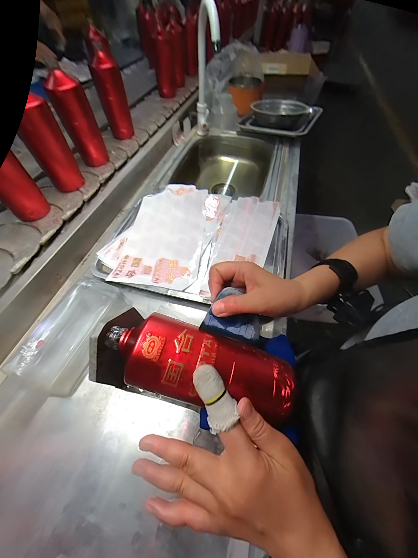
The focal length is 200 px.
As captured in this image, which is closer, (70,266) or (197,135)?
(70,266)

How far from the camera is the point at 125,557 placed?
218 millimetres

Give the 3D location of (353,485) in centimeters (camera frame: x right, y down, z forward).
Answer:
(15.1, 21.5, 21.0)

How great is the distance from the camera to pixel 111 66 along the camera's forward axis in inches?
21.43

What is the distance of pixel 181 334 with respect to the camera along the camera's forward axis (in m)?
0.215

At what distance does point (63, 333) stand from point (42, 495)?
0.192 metres

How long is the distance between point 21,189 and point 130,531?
1.974 feet

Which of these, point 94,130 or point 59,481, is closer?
point 59,481

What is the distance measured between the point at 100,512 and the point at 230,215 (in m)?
0.538

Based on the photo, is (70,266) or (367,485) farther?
(70,266)

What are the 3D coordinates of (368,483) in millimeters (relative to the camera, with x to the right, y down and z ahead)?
(158, 202, 198)

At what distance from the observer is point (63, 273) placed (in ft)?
1.432

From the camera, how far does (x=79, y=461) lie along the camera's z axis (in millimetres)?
263

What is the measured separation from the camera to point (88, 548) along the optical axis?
223 millimetres

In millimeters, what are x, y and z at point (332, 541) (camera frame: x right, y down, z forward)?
(98, 208, 159)

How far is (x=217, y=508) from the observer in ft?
0.555

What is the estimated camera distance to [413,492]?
171mm

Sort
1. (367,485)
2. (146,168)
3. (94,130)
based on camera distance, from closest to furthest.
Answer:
(367,485) → (94,130) → (146,168)

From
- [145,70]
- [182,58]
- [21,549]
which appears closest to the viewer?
[21,549]

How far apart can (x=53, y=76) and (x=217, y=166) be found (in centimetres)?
47.2

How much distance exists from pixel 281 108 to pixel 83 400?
3.571 ft

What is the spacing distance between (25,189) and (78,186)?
132 millimetres

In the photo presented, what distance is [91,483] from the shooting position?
0.251 m
